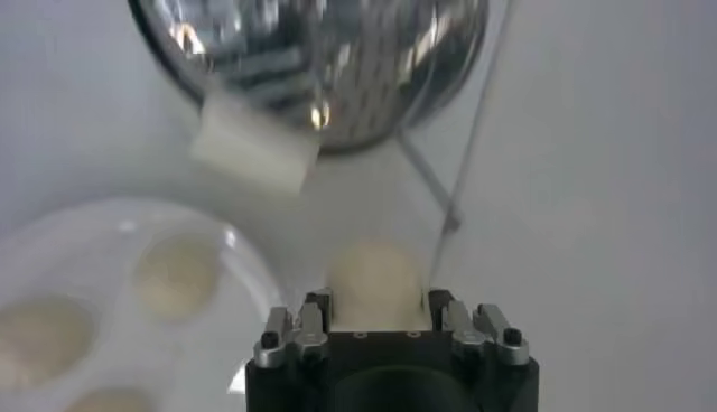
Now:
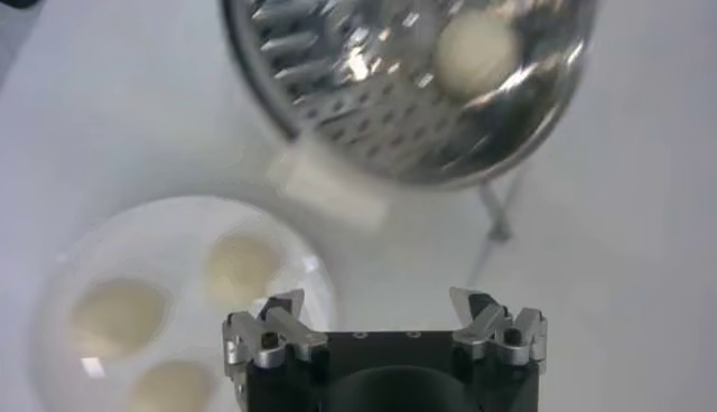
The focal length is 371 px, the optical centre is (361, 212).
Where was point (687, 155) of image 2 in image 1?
[615, 136]
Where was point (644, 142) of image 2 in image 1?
[574, 126]
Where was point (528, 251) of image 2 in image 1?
[481, 238]
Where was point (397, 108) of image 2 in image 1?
[315, 83]
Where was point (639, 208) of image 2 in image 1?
[581, 188]
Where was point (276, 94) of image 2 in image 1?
[186, 69]
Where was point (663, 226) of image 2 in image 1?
[608, 205]
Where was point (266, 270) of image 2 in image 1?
[207, 275]
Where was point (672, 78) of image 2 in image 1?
[588, 68]
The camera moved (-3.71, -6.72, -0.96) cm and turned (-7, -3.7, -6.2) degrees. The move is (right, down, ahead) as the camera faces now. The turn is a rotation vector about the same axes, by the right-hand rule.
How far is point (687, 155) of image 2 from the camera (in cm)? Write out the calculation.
In image 1: (615, 136)
Lens distortion: small
Without the rotation = (615, 136) rotated by (7, 3.7, 6.2) degrees = (670, 114)
Parallax in y = 114 − 155 = -41 px
Pixels from centre = 114 − 212 = -98 px
Depth = (focal length × move down − pixels from centre × move ahead) / parallax = (371 × (-6.72) − (-98) × (-0.96)) / (-41) = (-2493.12 − 94.08) / (-41) = -2587.2 / (-41) = 63.1 cm
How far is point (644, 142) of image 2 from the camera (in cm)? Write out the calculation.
In image 1: (574, 126)
Lens distortion: small
Without the rotation = (574, 126) rotated by (7, 3.7, 6.2) degrees = (627, 99)
Parallax in y = 99 − 142 = -43 px
Pixels from centre = 99 − 212 = -113 px
Depth = (focal length × move down − pixels from centre × move ahead) / parallax = (371 × (-6.72) − (-113) × (-0.96)) / (-43) = (-2493.12 − 108.48) / (-43) = -2601.6 / (-43) = 60.5 cm
